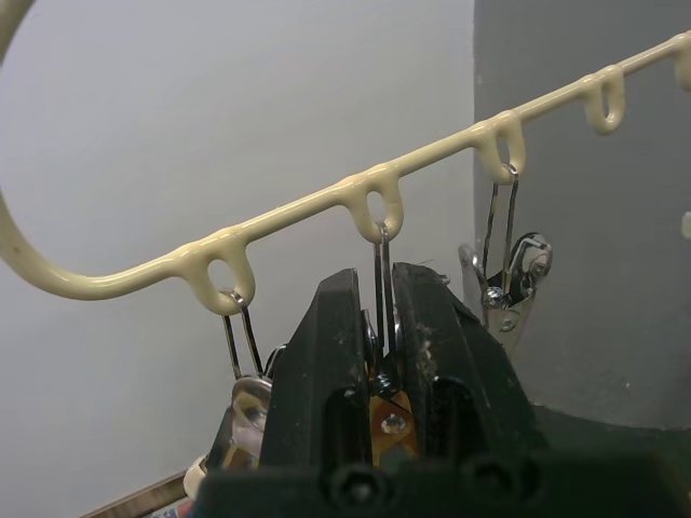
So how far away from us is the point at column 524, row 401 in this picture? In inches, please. Estimated at 2.5 inches.
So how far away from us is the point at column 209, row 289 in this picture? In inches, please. Estimated at 4.3 inches.
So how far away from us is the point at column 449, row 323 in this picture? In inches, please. Estimated at 3.0 inches.
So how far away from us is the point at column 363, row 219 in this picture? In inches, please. Estimated at 4.6 inches.
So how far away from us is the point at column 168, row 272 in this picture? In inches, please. Estimated at 4.1 inches.
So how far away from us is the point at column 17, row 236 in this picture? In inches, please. Estimated at 3.9 inches.
